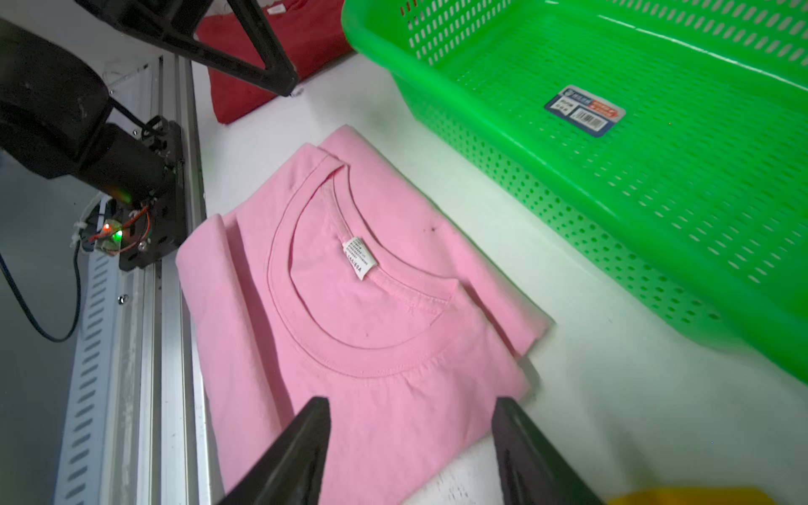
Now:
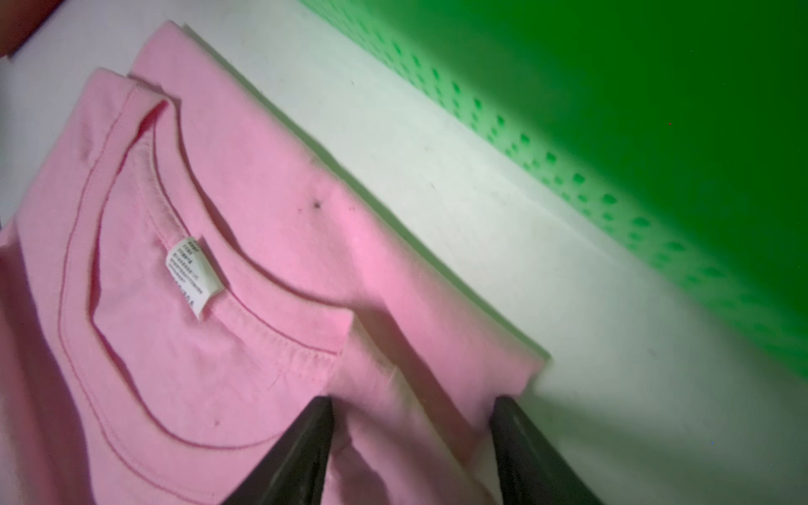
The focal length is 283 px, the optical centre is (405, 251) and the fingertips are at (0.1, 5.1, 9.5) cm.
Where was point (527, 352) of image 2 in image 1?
[544, 317]
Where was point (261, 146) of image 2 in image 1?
[399, 196]
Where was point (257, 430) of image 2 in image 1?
[391, 339]
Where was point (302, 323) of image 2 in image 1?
[425, 284]
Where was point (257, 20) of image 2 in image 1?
[398, 132]
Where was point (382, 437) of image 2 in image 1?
[469, 342]
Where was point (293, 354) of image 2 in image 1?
[420, 299]
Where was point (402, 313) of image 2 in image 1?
[478, 287]
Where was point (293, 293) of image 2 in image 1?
[419, 270]
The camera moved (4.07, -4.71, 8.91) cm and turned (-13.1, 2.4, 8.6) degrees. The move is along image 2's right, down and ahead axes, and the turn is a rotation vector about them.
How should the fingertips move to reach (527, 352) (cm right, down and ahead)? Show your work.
In image 1: (544, 317)
Lens distortion: small
With the camera's turn undone = (544, 317) rotated by (13.1, -2.4, -8.6) degrees = (530, 231)
Parallax in y = 231 - 352 = -121 px
Pixels from centre = 231 - 251 = -20 px
Depth = (focal length · move down - pixels from centre · move ahead) / parallax = (283 · (-4.71) - (-20) · 8.91) / (-121) = (-1332.93 - (-178.2)) / (-121) = -1154.73 / (-121) = 9.5 cm
Right of the camera ≈ 4.1 cm
Down from the camera ≈ 3.2 cm
From the fingertips = (right, down, depth) - fingertips = (4.1, 3.2, 9.5) - (0.1, 5.1, 9.5) = (4.0, -1.9, 0.0) cm
Would closing now pinch that exact spot? maybe
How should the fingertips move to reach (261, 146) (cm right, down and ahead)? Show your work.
In image 1: (399, 196)
Lens distortion: small
With the camera's turn undone = (399, 196) rotated by (13.1, -2.4, -8.6) degrees = (372, 127)
Parallax in x = 372 - 261 = 111 px
Pixels from centre = 372 - 405 = -33 px
Depth = (focal length · move right - pixels from centre · move ahead) / parallax = (283 · 4.07 - (-33) · 8.91) / 111 = (1151.81 - (-294.03)) / 111 = 1445.84 / 111 = 13.0 cm
Right of the camera ≈ -6.6 cm
Down from the camera ≈ -4.5 cm
From the fingertips = (right, down, depth) - fingertips = (-6.6, -4.5, 13.0) - (0.1, 5.1, 9.5) = (-6.7, -9.6, 3.5) cm
Would closing now pinch that exact spot? no
